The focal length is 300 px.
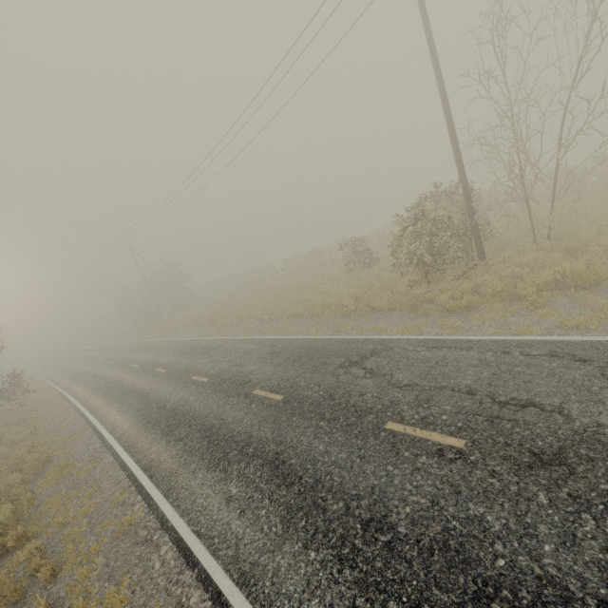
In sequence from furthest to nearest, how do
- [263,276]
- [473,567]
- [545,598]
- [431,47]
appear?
[263,276]
[431,47]
[473,567]
[545,598]

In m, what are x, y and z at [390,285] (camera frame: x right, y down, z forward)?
(4.29, -0.91, 15.00)

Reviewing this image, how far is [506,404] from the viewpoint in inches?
216

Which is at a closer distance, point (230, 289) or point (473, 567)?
point (473, 567)

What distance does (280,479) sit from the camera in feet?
19.7

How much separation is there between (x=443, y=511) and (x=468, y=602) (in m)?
1.01

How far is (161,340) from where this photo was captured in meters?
25.7

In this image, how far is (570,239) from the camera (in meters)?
10.7

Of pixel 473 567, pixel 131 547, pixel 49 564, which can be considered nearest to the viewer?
pixel 473 567

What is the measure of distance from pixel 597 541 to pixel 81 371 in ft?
107

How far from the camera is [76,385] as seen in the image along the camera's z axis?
22.4m

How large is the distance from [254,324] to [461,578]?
16327mm

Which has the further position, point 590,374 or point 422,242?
point 422,242

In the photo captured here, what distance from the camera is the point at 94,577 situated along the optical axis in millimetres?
5953

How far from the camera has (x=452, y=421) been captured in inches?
220

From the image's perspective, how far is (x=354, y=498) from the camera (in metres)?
4.98

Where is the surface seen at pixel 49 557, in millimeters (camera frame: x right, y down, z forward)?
(-5835, 5813, 6980)

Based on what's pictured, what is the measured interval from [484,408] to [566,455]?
1.38m

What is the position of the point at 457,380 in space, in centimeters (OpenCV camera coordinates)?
(332, 166, 659)

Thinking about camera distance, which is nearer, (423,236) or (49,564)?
(49,564)

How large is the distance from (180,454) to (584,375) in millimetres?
9342

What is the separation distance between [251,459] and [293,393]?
88.8 inches

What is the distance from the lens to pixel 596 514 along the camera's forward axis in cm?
354
